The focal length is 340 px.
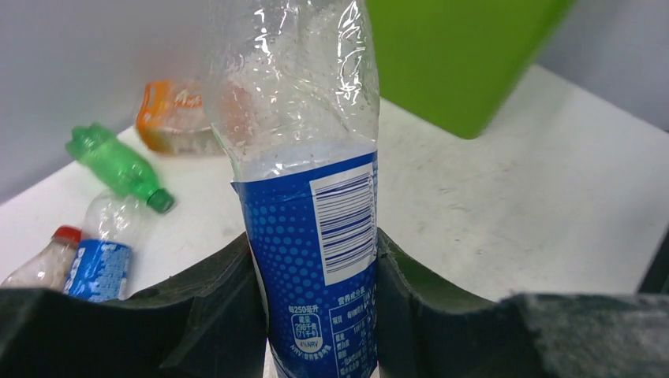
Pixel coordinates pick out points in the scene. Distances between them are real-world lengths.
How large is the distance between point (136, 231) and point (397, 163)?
1.256ft

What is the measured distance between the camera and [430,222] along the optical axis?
47.7cm

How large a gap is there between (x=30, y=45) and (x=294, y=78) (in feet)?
1.56

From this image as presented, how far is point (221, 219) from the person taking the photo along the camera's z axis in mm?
471

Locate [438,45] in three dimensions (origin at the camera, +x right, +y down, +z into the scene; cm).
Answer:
(13.8, -19.4, 44.5)

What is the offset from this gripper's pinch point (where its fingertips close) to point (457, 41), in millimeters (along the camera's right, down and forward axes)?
(162, -207, 274)

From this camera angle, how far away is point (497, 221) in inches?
18.91

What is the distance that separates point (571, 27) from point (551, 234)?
411 millimetres

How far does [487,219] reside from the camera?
18.97 inches

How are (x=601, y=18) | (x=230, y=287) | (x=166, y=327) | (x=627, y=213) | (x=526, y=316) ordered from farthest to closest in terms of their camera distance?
(x=601, y=18), (x=627, y=213), (x=230, y=287), (x=166, y=327), (x=526, y=316)

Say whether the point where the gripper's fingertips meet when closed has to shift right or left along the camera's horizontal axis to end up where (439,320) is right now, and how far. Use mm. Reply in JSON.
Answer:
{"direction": "right", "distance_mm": 20}

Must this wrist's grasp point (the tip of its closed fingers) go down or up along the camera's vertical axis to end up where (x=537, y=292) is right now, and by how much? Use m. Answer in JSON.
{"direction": "down", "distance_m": 0.113}

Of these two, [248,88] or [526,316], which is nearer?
[526,316]

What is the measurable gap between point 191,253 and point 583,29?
0.76 metres

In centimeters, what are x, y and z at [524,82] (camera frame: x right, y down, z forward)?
(35.1, -20.4, 62.0)

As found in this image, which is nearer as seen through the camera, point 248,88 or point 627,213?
point 248,88

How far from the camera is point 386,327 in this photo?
94 mm

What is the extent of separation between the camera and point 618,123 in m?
0.58

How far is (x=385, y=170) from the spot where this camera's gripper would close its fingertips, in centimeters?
38.2

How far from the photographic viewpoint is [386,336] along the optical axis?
0.310 ft

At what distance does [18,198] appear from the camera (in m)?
0.48

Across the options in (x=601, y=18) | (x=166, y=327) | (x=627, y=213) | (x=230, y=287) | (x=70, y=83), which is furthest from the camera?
(x=601, y=18)

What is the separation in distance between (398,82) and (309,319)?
1.642ft

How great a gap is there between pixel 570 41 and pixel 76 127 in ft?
2.74

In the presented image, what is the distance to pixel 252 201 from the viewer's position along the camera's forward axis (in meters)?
0.10

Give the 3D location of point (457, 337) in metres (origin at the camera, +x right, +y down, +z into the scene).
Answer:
(0.017, 0.020, 0.047)

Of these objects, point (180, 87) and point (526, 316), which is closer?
point (526, 316)
